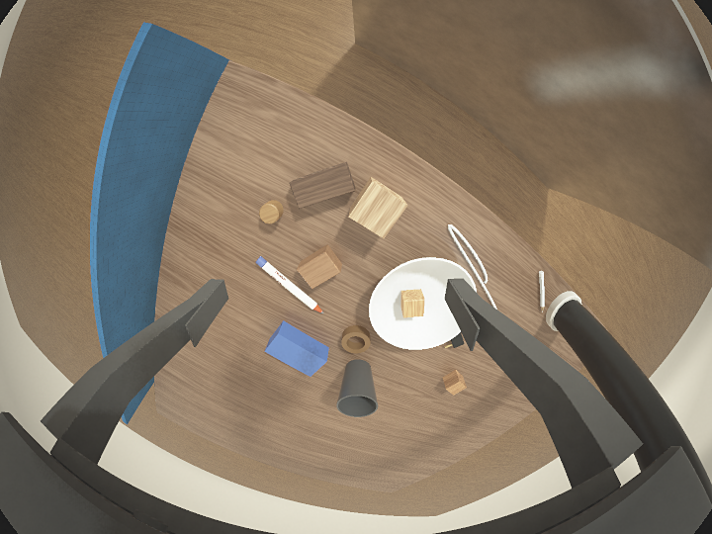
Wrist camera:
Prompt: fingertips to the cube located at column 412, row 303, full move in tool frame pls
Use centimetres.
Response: right 10 / down 16 / forward 23

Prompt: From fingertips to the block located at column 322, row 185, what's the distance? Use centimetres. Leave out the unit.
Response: 25

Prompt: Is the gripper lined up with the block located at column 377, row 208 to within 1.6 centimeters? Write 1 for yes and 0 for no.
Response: 0

